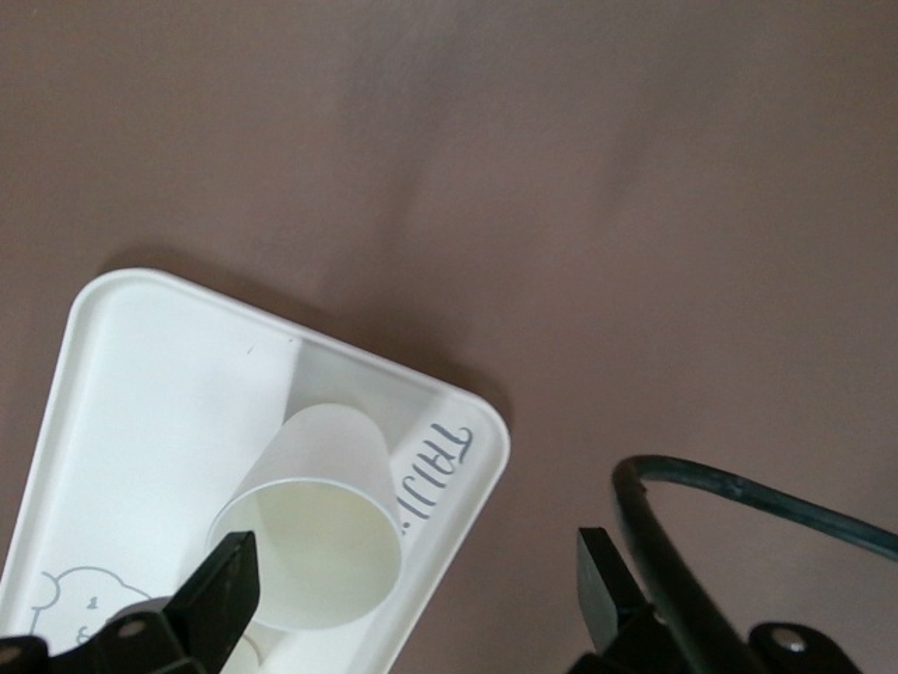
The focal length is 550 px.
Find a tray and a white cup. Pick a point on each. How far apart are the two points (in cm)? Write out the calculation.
Tray: at (178, 378), depth ≈ 26.5 cm
White cup: at (326, 582), depth ≈ 21.1 cm
Gap in the image plane ≈ 11.4 cm
Depth gap = 26.5 − 21.1 = 5.4 cm
Straight-line distance = √(gap in the image plane² + depth gap²) = √(11.4² + 5.4²) = 12.6 cm
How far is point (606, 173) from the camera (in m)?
0.25
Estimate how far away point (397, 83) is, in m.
0.23
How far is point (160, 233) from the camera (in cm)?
24.6
